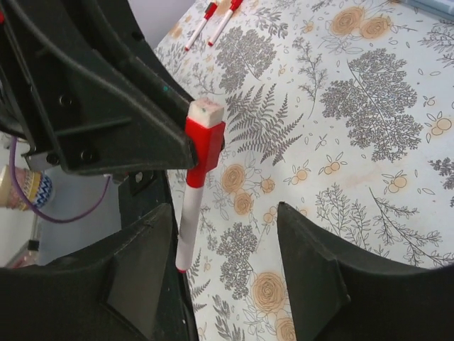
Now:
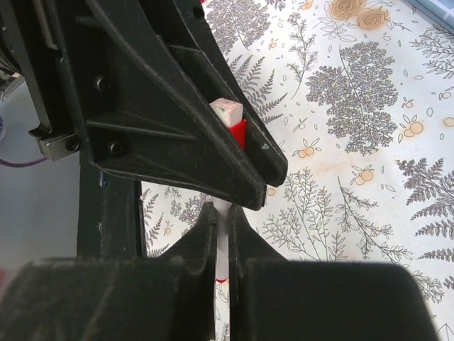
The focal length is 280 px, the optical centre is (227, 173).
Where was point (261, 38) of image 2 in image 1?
[270, 67]
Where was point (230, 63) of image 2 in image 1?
[244, 95]
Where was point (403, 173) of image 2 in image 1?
[440, 173]
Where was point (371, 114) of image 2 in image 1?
[392, 118]
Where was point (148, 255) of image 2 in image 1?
[191, 293]
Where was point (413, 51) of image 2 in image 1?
[424, 49]
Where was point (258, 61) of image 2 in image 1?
[270, 88]
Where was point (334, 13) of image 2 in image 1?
[336, 30]
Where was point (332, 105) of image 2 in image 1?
[350, 117]
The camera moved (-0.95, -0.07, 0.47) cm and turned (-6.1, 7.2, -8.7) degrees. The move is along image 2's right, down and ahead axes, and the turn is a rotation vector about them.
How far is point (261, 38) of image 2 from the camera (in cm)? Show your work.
In image 1: (270, 67)
Lens distortion: small
Without the rotation = (270, 67) rotated by (6.1, -7.2, 8.7) degrees = (254, 39)
Shift in x = 254 - 261 = -7 px, too small to triangulate
Estimated depth ≈ 37.7 cm
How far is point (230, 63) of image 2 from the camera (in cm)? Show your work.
In image 1: (244, 95)
Lens distortion: small
Without the rotation = (244, 95) rotated by (6.1, -7.2, 8.7) degrees = (223, 63)
Shift in x = 223 - 230 = -7 px, too small to triangulate
Estimated depth ≈ 39.1 cm
